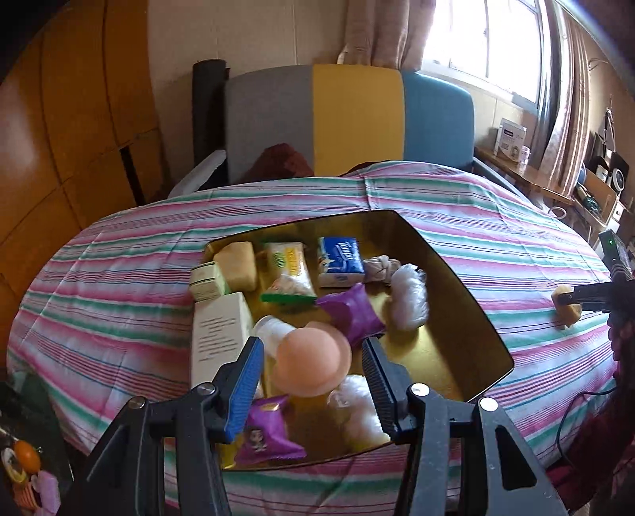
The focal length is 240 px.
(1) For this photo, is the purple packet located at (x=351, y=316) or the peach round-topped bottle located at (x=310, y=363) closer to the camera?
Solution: Should be the peach round-topped bottle.
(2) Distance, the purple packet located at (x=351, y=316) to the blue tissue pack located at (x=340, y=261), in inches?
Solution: Close to 3.3 in.
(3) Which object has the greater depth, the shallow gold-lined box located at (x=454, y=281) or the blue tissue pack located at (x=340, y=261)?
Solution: The blue tissue pack is further away.
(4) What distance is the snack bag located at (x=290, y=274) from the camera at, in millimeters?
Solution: 274 mm.
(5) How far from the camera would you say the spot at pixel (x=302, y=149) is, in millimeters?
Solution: About 908 mm.
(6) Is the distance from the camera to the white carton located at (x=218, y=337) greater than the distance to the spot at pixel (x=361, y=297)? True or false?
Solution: false
